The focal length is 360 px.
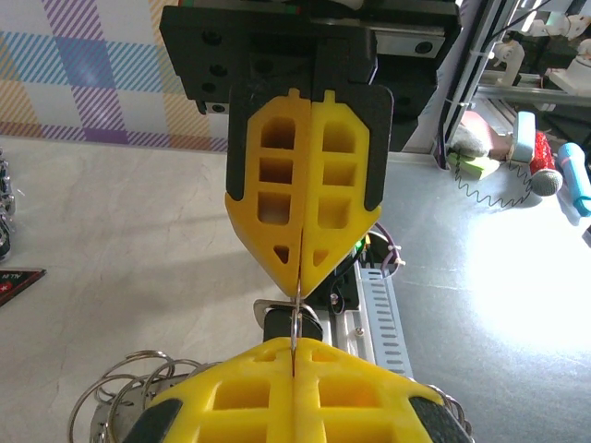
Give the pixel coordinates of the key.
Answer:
(288,325)

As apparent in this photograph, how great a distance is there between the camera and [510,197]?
2.158ft

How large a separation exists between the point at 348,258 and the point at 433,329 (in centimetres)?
13.8

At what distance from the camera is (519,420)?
0.377m

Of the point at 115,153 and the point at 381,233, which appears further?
the point at 115,153

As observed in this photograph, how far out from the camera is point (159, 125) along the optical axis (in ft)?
2.448

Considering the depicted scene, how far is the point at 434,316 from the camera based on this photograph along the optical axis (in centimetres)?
46.4

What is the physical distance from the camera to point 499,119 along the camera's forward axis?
0.917 metres

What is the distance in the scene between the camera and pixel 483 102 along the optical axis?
98.8cm

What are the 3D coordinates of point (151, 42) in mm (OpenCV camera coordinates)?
(-245, -319, 637)

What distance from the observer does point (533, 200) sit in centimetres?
66.2

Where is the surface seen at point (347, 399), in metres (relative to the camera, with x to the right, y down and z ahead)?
(0.012, 0.036, 0.073)

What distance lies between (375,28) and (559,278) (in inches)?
22.40

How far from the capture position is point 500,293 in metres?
0.499

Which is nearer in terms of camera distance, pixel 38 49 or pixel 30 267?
pixel 30 267

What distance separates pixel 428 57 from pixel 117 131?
756 mm

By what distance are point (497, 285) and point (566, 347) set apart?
10.5cm

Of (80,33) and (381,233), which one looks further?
(80,33)
